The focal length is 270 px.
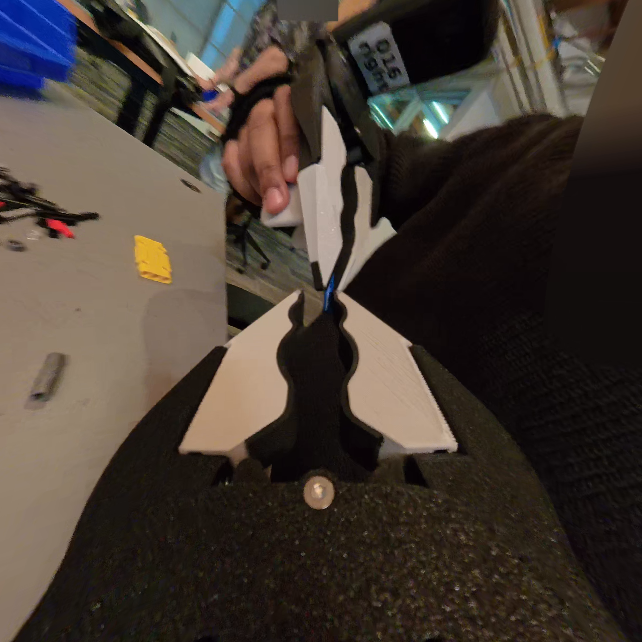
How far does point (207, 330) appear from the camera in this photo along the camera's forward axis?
0.225 m

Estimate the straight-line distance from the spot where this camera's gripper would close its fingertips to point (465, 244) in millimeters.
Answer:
152

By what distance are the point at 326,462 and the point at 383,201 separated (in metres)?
0.353

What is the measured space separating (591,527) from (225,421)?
0.154 metres

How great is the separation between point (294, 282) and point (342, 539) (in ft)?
8.780

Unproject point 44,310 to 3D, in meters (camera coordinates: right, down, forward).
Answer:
(-0.153, -0.006, 0.149)

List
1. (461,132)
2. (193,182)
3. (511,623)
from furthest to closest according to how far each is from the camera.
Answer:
(461,132)
(193,182)
(511,623)

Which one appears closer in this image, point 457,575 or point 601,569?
point 457,575

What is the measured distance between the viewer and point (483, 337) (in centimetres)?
17.6

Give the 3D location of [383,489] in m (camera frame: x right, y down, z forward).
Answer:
(0.012, 0.033, 0.052)

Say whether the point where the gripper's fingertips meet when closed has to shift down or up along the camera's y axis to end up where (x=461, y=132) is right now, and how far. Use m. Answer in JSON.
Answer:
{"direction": "up", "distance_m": 1.801}

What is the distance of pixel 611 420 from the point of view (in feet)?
0.389

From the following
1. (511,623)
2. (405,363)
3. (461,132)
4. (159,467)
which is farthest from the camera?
(461,132)

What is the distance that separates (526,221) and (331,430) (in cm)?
20.2

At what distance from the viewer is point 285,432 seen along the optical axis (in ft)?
0.233

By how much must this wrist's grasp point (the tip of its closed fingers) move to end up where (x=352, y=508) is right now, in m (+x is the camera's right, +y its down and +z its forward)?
(0.006, 0.049, -0.103)

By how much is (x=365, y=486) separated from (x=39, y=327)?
18.2cm

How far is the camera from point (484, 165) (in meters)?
0.271

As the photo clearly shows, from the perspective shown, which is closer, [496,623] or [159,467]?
[496,623]

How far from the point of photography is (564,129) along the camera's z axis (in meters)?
0.230

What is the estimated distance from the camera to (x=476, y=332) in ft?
0.593

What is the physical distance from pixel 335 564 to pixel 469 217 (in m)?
0.276

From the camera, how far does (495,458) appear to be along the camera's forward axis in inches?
2.42

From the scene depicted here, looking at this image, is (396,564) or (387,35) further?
(387,35)

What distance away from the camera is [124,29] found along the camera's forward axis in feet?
3.435

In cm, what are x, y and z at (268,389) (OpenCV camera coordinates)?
(-1.5, 2.0, 7.9)

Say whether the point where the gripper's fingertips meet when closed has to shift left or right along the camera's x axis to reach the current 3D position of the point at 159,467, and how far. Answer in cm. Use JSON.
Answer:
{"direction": "left", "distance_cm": 3.6}
